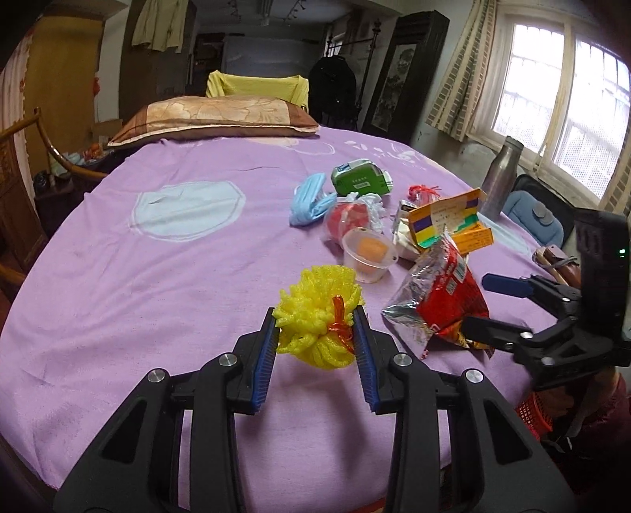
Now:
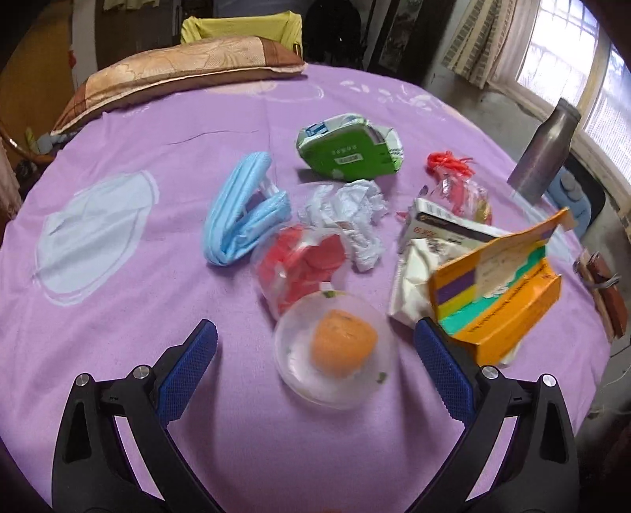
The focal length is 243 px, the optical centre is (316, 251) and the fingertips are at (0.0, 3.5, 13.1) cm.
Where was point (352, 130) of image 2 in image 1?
[364, 167]
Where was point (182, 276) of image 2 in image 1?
[274, 230]
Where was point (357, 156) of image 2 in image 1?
[366, 183]
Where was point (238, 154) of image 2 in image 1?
[291, 180]
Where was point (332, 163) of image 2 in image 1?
[351, 188]
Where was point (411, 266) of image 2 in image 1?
[400, 227]
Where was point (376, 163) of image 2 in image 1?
[377, 187]
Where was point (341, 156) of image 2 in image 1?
[358, 183]
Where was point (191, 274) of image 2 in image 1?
[281, 230]
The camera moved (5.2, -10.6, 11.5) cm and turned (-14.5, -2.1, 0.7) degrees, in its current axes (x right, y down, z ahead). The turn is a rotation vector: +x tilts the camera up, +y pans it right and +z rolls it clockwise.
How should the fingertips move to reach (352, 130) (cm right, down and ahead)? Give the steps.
In image 1: (364, 167)
Lens distortion: large, but it has little effect on this depth
Corrected for the turn = (364, 167) rotated by (14.5, 2.1, -0.7) degrees = (379, 88)
Parallax in y = 88 − 130 = -42 px
Pixels from centre = 88 − 251 = -163 px
Depth = (focal length × move down − pixels from centre × move ahead) / parallax = (243 × (-10.6) − (-163) × 11.5) / (-42) = (-2575.8 − (-1874.5)) / (-42) = -701.3 / (-42) = 16.7 cm
Right of the camera ≈ 2.8 cm
Down from the camera ≈ -9.2 cm
Offset = (right, down, depth) − fingertips = (2.8, -9.2, 16.7) − (0.0, 3.5, 13.1) = (2.8, -12.7, 3.6) cm
If I closed now, would that point be between the fingertips? no
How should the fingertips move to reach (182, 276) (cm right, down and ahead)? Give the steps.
In image 1: (274, 230)
Lens distortion: large, but it has little effect on this depth
Corrected for the turn = (274, 230) rotated by (14.5, 2.1, -0.7) degrees = (280, 166)
Parallax in y = 166 − 276 = -110 px
Pixels from centre = 166 − 251 = -85 px
Depth = (focal length × move down − pixels from centre × move ahead) / parallax = (243 × (-10.6) − (-85) × 11.5) / (-110) = (-2575.8 − (-977.5)) / (-110) = -1598.3 / (-110) = 14.5 cm
Right of the camera ≈ -9.0 cm
Down from the camera ≈ 1.6 cm
Offset = (right, down, depth) − fingertips = (-9.0, 1.6, 14.5) − (0.0, 3.5, 13.1) = (-9.0, -1.9, 1.4) cm
If I closed now, would that point be between the fingertips? no
